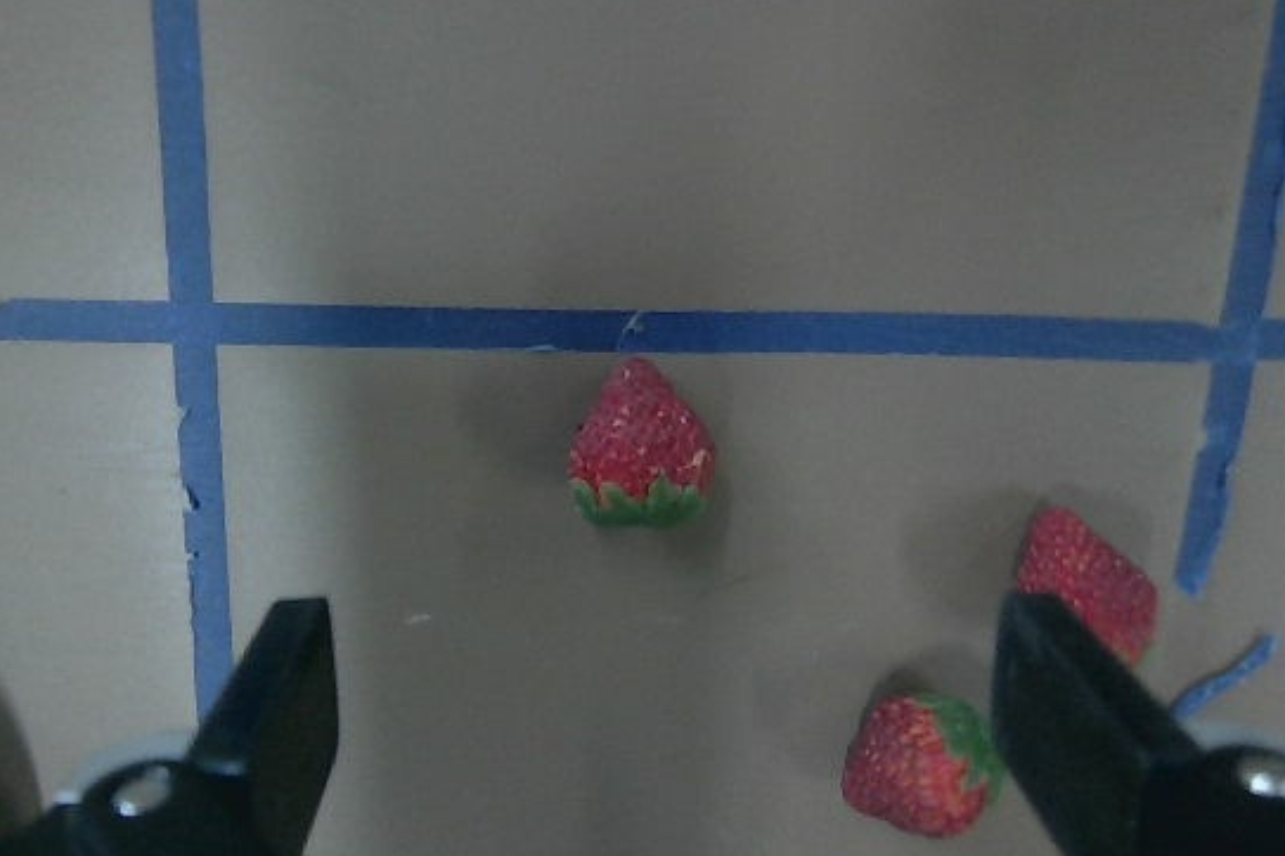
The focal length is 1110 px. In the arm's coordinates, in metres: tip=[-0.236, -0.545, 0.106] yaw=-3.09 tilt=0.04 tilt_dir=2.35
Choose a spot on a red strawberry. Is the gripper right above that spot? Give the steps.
Red strawberry: at (644, 455)
Going straight down, the gripper lands at: (637, 471)
Gap right in the picture ~ 0.001 m
Gap up in the picture ~ 0.003 m
Picture right, in the arm's axes = (cos(yaw), sin(yaw)) = (cos(-3.09), sin(-3.09)) = (-0.999, -0.052)
Picture up, in the arm's axes = (-sin(yaw), cos(yaw)) = (0.052, -0.999)
Move = gap right * picture right + gap up * picture up = 0.001 * (-0.999, -0.052) + 0.003 * (0.052, -0.999) = (-0.001, -0.003) m
Goal = tip + move = (-0.236, -0.545) + (-0.001, -0.003) = (-0.237, -0.548) m
Distance to move = sqrt((-0.001)**2 + (-0.003)**2) = 0.003 m
Lined up (within 0.02 m)? 0.003 < 0.02, so yes
